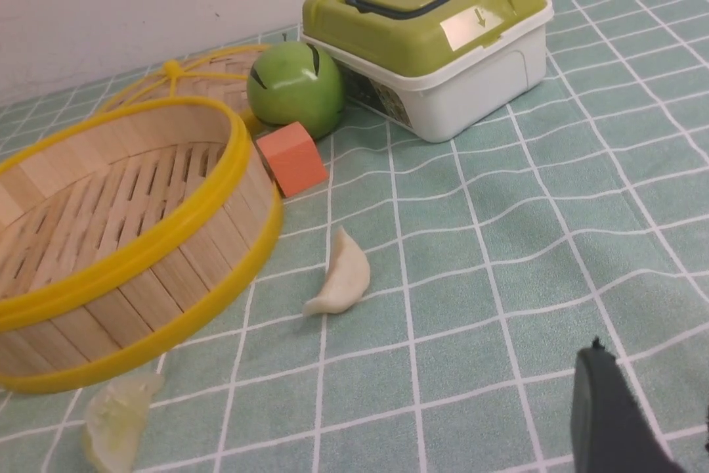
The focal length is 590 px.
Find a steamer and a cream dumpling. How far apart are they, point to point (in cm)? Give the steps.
Steamer: at (160, 263), depth ≈ 32.3 cm
Cream dumpling: at (343, 276), depth ≈ 32.5 cm
Offset across the image ≈ 9.8 cm
Depth offset = 32.5 - 32.3 = 0.2 cm
Distance = sqrt(offset across the image^2 + depth offset^2) = sqrt(9.8^2 + 0.2^2) = 9.8 cm
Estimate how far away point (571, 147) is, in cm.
39.4
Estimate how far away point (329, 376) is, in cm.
30.0
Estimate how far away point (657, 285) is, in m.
0.287
